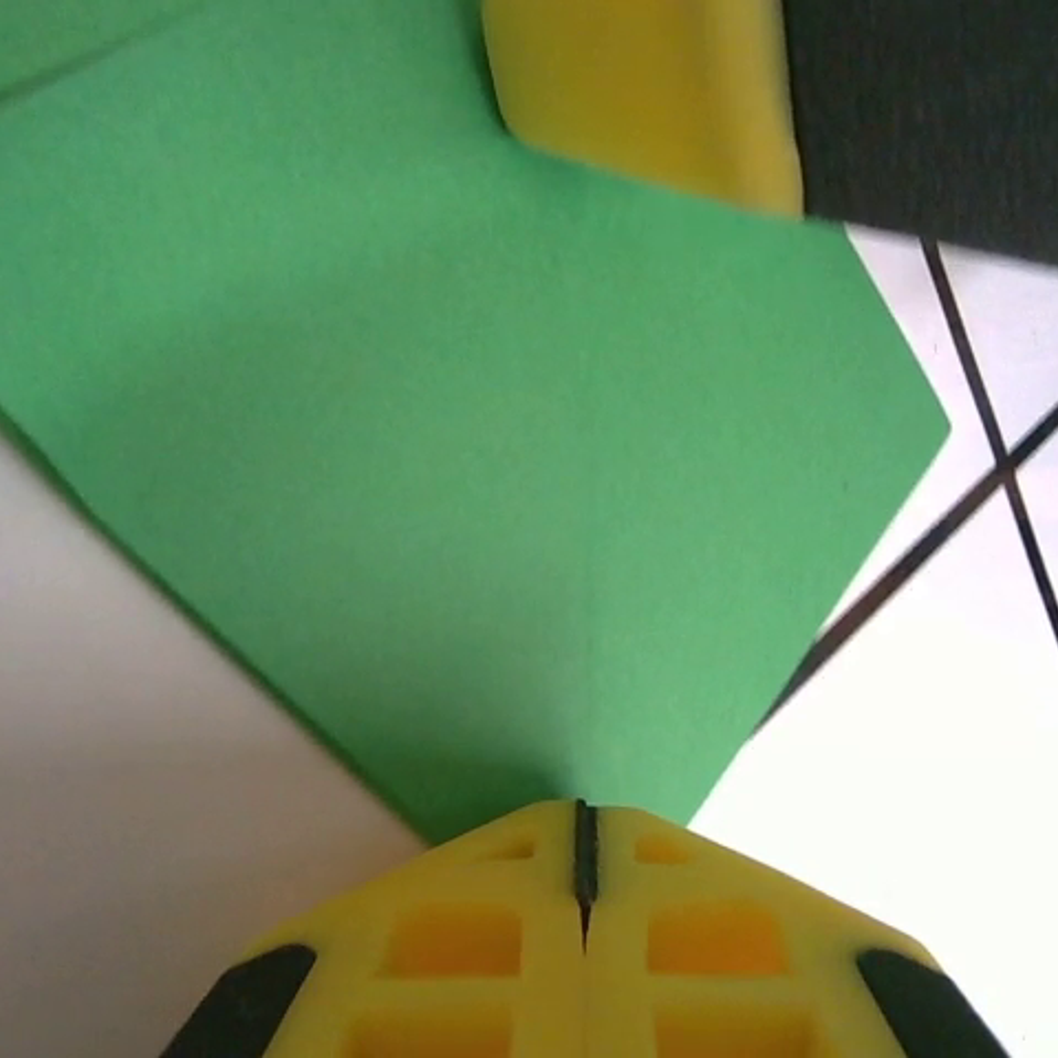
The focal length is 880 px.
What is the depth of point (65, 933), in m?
0.071
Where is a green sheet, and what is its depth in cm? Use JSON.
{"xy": [512, 446], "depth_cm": 9.4}
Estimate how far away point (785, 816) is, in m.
0.116
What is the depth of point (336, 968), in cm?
6.1
